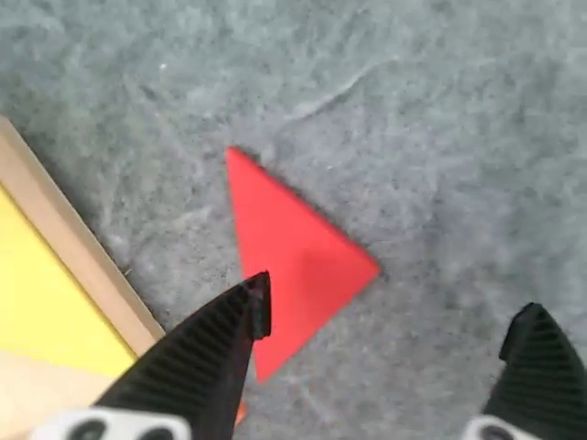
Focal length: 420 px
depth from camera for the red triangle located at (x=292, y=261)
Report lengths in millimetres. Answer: 157mm
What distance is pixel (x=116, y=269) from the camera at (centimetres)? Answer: 15.3cm
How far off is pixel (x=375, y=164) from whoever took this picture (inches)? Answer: 5.8in
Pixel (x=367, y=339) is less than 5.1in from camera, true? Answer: no
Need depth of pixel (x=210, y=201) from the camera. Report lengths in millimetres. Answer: 148mm
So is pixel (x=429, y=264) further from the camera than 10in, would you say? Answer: no
